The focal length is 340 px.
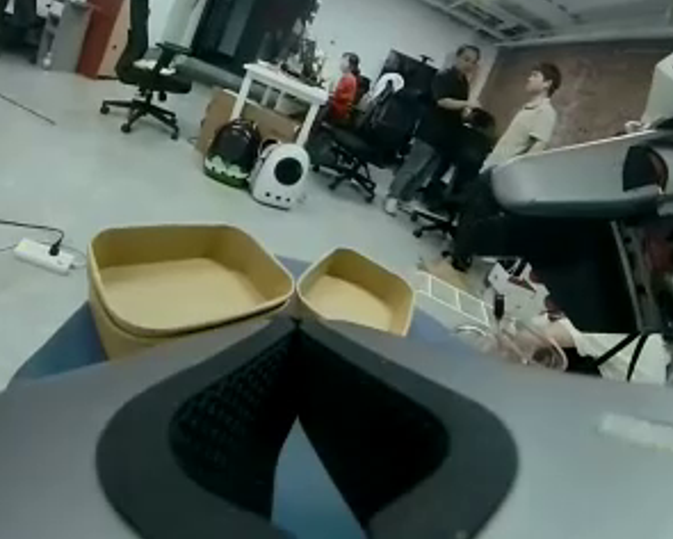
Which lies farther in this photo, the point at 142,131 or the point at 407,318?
the point at 142,131

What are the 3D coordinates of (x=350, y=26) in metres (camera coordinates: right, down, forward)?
(0.272, -3.315, 3.991)

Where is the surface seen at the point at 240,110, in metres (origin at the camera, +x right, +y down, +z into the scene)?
(-0.630, -1.026, 2.041)

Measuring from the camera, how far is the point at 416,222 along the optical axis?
125.28 inches

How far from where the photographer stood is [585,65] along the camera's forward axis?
2910 mm

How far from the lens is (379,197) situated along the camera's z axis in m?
3.32

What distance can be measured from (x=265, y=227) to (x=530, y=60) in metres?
4.41

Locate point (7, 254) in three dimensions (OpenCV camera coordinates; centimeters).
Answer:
(-106.1, 3.1, 86.9)

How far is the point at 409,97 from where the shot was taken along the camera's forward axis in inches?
116.11

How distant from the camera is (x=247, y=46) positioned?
4.11m

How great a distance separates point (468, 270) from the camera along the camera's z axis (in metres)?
2.60

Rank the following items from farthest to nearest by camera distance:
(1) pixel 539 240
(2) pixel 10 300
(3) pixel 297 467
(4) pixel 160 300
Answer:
(2) pixel 10 300, (4) pixel 160 300, (3) pixel 297 467, (1) pixel 539 240

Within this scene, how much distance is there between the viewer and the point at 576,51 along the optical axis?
10.042 ft

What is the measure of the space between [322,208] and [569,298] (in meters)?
2.34

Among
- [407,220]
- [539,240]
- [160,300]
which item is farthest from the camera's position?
[407,220]

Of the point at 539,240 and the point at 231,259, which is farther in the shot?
the point at 231,259

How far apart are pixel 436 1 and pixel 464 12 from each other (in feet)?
1.49

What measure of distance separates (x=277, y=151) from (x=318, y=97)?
494 mm

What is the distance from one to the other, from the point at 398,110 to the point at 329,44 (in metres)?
2.10

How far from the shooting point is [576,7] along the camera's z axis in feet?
9.33

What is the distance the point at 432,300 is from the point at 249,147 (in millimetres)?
1400

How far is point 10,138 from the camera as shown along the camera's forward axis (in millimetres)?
1246

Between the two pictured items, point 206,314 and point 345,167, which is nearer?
point 206,314
